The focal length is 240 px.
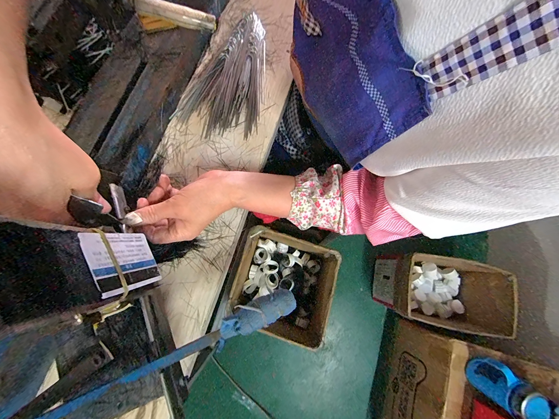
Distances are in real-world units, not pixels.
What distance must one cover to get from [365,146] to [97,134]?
34.7 centimetres

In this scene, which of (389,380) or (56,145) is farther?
(389,380)

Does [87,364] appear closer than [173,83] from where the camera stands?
Yes

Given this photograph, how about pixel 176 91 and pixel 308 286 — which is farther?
pixel 308 286

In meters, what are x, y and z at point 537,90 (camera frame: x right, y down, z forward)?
(0.141, -0.065, 0.130)

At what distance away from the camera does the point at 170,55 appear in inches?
13.96

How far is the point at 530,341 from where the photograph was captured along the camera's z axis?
2.238 ft

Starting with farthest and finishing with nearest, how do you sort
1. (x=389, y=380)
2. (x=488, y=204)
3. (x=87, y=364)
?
(x=389, y=380)
(x=87, y=364)
(x=488, y=204)

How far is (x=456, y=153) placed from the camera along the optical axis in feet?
0.550

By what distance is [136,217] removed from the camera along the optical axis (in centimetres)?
26.9

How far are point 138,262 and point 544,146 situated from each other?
1.023 ft

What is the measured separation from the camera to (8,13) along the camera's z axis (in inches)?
5.44

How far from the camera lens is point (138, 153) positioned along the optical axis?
0.330 m

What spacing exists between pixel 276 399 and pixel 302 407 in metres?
0.098

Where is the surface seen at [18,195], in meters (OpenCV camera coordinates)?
(-0.176, -0.009, 0.160)

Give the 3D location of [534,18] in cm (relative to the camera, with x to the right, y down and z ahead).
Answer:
(12.8, -9.6, 11.9)

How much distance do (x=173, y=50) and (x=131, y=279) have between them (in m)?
0.336

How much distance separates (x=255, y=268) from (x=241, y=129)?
2.131 ft

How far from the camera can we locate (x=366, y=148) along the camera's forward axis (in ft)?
0.793

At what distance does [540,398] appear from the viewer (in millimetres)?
539

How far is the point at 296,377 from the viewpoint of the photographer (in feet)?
2.936

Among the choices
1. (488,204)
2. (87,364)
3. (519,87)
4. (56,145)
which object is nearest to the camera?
(519,87)

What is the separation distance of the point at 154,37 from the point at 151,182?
0.222 m
